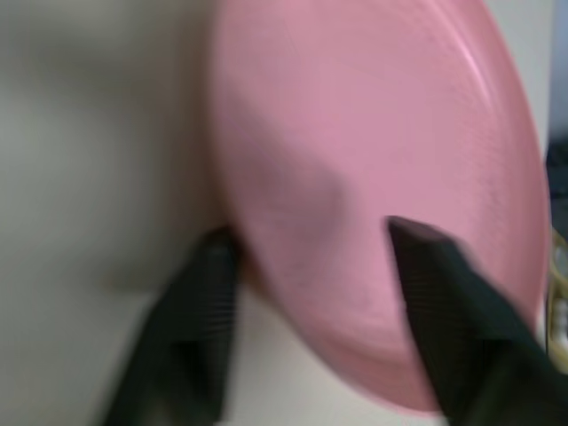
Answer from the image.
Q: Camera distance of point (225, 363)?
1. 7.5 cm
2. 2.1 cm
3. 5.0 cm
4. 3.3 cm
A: 1
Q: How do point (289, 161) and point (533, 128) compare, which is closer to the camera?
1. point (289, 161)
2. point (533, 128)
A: 1
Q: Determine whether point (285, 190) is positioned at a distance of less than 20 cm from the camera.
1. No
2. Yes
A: 2
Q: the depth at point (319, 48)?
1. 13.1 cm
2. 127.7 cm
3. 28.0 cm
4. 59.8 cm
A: 1
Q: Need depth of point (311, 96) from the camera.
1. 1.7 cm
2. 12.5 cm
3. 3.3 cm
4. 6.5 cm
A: 2
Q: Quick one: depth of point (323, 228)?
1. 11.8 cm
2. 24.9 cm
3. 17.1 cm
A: 1
